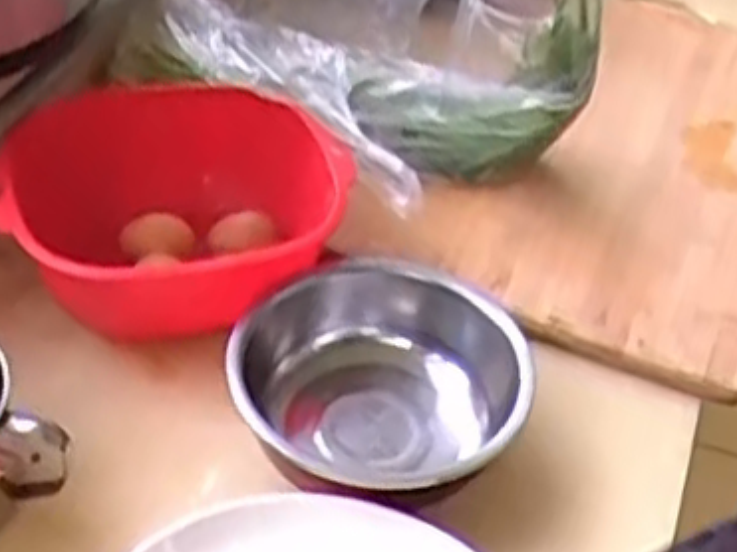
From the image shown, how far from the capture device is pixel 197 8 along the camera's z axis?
0.998m

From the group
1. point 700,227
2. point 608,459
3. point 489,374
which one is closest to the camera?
point 489,374

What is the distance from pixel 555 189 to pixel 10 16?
425 mm

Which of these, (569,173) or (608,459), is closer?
(608,459)

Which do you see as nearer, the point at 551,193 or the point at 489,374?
the point at 489,374

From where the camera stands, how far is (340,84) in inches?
36.02

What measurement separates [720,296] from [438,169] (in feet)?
0.893

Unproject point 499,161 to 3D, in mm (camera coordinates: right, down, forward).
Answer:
(103, -89, 951)

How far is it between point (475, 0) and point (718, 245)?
0.337 meters

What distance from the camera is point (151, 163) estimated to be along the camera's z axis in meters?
0.945

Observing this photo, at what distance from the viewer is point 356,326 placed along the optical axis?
78.3 centimetres

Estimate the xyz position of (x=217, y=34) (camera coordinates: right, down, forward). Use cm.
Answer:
(-11.8, -18.8, 94.3)

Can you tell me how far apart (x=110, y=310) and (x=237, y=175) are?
15.9cm

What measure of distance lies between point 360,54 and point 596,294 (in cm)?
25.4

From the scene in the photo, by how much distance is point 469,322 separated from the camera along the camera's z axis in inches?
31.73

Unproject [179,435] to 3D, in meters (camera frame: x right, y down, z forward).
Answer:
(-0.120, 0.101, 0.774)

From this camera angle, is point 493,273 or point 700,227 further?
point 700,227

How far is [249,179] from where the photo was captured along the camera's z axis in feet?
2.972

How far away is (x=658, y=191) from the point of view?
1.043 meters

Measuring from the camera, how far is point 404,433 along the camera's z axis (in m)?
0.812

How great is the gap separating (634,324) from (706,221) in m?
0.203

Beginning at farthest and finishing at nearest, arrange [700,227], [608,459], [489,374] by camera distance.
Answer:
[700,227]
[608,459]
[489,374]

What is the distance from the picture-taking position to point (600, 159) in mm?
1048
